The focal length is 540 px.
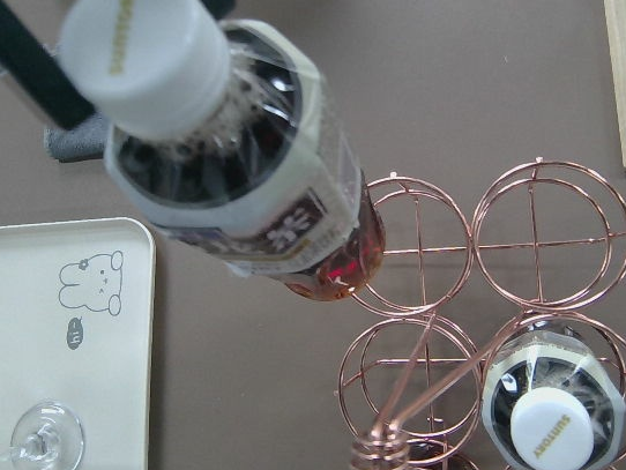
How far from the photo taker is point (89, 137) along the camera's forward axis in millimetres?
525

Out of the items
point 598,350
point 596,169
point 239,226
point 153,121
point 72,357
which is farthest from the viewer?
point 72,357

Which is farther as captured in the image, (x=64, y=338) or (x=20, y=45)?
(x=64, y=338)

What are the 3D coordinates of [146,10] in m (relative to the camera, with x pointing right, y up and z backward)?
(-0.047, 0.064, -0.153)

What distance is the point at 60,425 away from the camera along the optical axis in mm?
481

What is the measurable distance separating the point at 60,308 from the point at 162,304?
0.323 feet

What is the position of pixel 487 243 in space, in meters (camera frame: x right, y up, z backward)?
(0.147, -0.007, -0.447)

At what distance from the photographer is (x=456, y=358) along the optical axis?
17.10 inches

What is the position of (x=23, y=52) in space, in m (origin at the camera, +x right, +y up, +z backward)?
(-0.087, 0.055, -0.164)

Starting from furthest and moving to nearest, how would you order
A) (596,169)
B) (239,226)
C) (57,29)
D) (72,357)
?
(57,29) → (72,357) → (596,169) → (239,226)

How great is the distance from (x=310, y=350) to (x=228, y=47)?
1.082 feet

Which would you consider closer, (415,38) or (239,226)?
(239,226)

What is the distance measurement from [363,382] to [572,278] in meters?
0.19

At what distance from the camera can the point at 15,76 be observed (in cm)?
16.5

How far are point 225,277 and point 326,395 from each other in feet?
0.44

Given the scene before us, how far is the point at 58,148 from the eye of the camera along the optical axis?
0.53 m

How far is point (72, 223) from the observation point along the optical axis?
51.4 cm

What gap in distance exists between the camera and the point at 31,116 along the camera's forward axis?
0.56m

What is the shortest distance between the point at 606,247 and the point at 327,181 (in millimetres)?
336

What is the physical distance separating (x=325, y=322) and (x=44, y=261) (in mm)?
276

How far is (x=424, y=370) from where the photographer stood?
437 mm

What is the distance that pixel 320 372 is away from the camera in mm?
452

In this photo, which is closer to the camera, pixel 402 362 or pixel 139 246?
pixel 402 362
